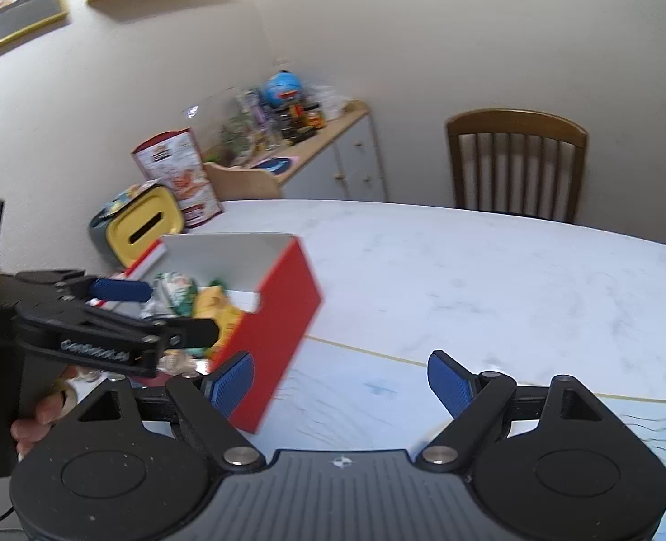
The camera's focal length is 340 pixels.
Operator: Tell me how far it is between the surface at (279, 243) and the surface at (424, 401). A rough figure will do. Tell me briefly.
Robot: It comes to 10 inches.
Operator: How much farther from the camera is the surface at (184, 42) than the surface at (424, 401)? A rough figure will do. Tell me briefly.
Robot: Approximately 18 inches.
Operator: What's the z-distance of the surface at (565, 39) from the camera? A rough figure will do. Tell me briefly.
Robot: It's about 25 inches away.
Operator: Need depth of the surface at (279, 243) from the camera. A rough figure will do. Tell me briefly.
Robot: Its depth is about 16 inches.
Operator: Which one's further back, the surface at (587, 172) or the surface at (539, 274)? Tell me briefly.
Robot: I think the surface at (587, 172).
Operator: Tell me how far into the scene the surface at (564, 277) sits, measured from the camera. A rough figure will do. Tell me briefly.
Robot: Maybe 15 inches.
